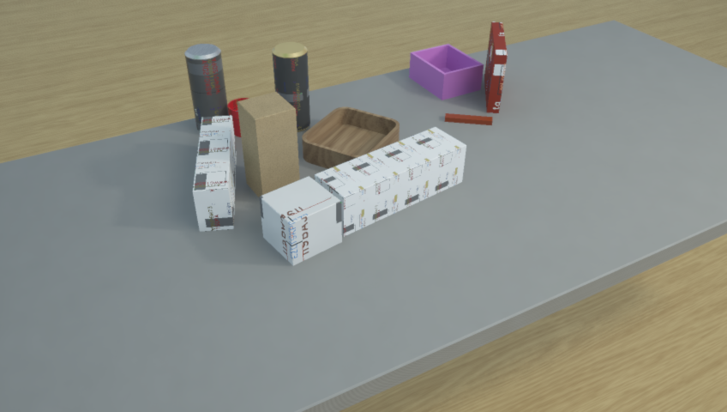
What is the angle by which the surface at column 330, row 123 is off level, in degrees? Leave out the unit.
89
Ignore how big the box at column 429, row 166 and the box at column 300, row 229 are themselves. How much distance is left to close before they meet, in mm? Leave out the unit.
9
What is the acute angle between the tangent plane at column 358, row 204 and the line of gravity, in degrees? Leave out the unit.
0
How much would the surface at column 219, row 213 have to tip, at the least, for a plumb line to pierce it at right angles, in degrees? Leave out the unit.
90
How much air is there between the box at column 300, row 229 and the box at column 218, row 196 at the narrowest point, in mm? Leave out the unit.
44
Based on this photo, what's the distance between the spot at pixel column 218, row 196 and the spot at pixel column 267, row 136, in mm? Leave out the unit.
100
